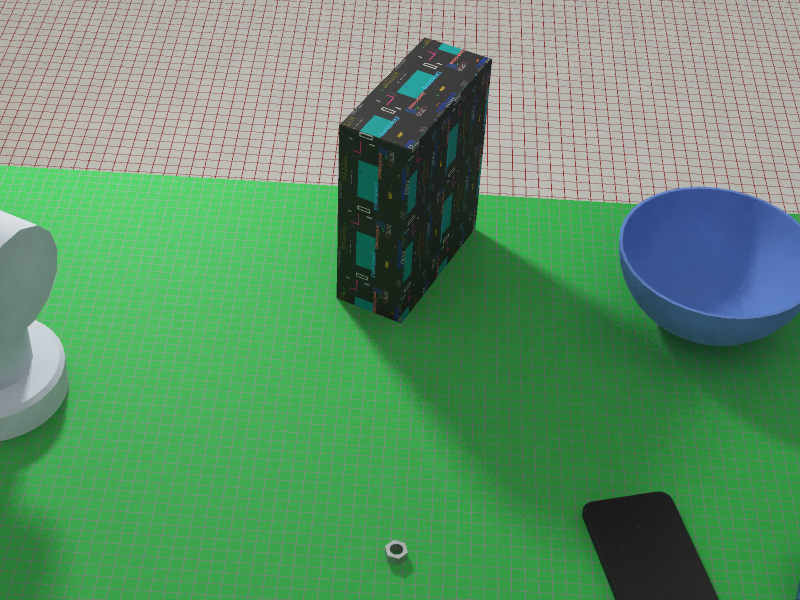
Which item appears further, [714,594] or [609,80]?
[609,80]

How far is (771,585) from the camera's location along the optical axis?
43.63 inches

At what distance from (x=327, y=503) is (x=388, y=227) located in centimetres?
24.5

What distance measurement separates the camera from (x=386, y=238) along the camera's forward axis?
4.085 ft

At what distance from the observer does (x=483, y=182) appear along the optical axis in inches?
103.63

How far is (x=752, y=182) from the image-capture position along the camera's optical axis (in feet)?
8.743

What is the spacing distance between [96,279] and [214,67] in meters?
1.602

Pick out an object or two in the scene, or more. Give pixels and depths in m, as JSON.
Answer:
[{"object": "nut", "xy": [396, 547], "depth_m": 1.115}]

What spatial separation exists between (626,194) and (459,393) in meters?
1.452

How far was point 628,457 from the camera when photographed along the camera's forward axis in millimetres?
1198

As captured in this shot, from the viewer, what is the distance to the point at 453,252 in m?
1.369

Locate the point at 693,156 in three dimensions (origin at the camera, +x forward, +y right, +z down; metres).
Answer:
(2.716, 0.553, -0.271)

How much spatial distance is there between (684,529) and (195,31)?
2.070m

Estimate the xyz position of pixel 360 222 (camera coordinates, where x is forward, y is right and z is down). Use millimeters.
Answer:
(1249, -34, -67)

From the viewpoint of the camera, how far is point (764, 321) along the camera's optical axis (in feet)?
4.020

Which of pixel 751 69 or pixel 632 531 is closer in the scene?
pixel 632 531

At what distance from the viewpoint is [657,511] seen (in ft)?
3.761

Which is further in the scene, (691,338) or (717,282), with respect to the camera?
(717,282)
